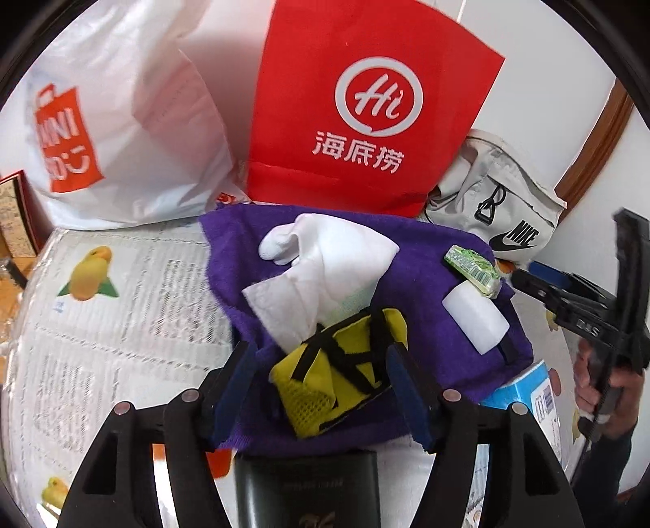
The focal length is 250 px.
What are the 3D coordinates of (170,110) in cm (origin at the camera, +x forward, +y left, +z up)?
(12.9, 11.3, 13.0)

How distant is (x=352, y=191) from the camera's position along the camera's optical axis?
27.3 cm

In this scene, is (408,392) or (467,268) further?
(467,268)

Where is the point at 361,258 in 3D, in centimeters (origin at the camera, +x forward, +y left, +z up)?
(18.0, -3.0, 1.7)

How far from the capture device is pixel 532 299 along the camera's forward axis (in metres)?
0.351

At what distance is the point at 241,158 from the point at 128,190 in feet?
0.454

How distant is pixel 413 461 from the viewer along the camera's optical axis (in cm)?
16.3

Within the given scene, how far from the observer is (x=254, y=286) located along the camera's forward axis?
0.144 meters

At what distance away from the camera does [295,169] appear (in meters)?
0.250

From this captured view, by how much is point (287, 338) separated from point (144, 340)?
125 mm

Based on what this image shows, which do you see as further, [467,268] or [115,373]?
[467,268]

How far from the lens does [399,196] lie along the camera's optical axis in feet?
0.921

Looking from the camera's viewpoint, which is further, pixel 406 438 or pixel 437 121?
pixel 437 121

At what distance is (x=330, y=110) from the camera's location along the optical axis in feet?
0.632

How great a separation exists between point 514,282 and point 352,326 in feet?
0.542

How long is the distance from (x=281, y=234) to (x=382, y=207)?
0.157 m

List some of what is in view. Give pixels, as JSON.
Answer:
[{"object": "yellow mesh pouch", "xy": [341, 366]}]

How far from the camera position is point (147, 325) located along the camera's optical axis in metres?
0.169
